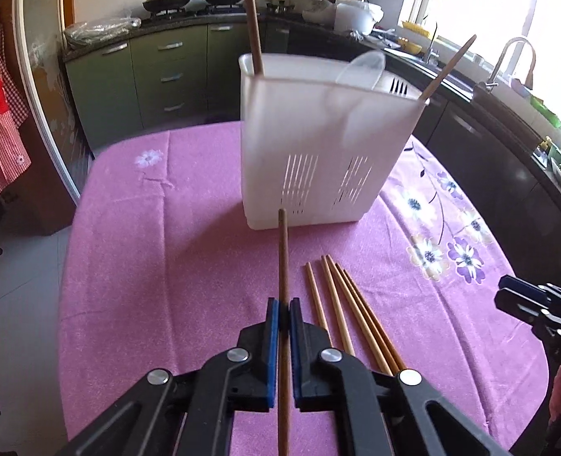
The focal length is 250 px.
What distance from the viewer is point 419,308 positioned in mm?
223

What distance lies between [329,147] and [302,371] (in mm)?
157

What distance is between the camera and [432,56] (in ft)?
3.05

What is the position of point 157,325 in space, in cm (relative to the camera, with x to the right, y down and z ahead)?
(-10.5, 8.2, 18.6)

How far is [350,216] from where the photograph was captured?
0.882ft

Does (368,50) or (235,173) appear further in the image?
(368,50)

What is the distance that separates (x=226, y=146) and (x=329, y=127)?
21.2 cm

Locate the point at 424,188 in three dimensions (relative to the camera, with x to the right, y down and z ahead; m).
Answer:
(0.225, -0.066, 0.348)

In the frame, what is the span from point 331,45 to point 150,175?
1.13 metres

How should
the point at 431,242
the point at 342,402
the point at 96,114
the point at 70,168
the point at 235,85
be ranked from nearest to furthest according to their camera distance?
the point at 342,402 < the point at 431,242 < the point at 70,168 < the point at 96,114 < the point at 235,85

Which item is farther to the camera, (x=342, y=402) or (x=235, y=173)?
(x=235, y=173)

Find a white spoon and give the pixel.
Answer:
[361, 71]

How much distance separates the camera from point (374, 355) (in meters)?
0.19

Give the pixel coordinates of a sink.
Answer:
(510, 111)

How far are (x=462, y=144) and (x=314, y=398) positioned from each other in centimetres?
92.4

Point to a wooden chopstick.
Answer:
(283,258)

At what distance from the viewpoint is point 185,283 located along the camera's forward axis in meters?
0.21

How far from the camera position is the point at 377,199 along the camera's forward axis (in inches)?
12.31

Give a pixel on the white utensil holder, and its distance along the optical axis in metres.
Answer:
(318,151), 0.185 metres

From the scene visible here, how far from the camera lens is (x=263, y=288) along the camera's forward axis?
221 mm

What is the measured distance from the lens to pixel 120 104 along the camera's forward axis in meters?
1.22
